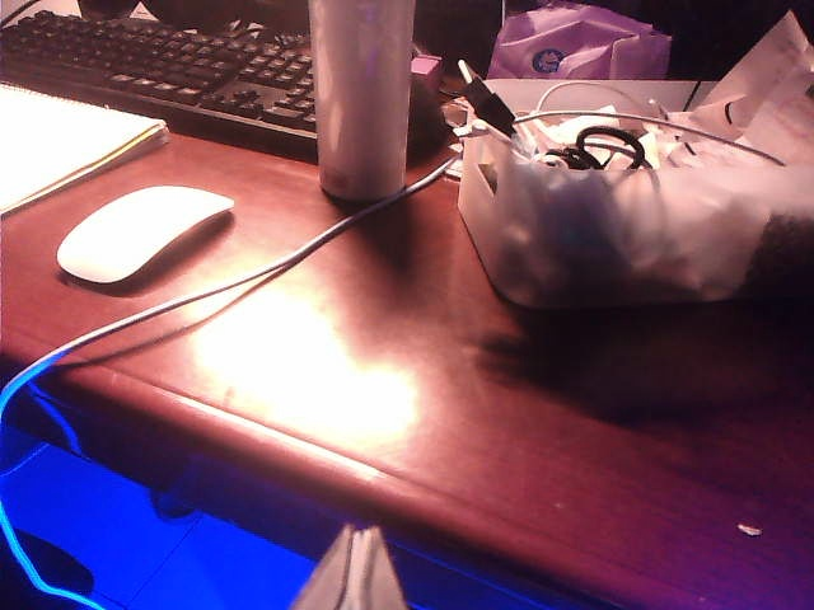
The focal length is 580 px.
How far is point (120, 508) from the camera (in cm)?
110.8
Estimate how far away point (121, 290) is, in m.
0.322
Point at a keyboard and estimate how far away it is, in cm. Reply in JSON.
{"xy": [238, 89], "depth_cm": 51.8}
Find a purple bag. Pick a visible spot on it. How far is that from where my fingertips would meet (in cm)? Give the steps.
Where the fingertips would meet: at (361, 537), depth ≈ 9.5 cm
Purple bag: at (564, 38), depth ≈ 52.3 cm
Ahead = object depth − fingertip depth = 52.3 − 9.5 = 42.8 cm
Right of the fingertips ≈ 14.1 cm
Down from the fingertips ≈ -27.9 cm
Total distance = √(ahead² + right² + down²) = √(42.8² + 14.1² + (-27.9)²) = 53.0 cm
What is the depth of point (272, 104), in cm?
50.3
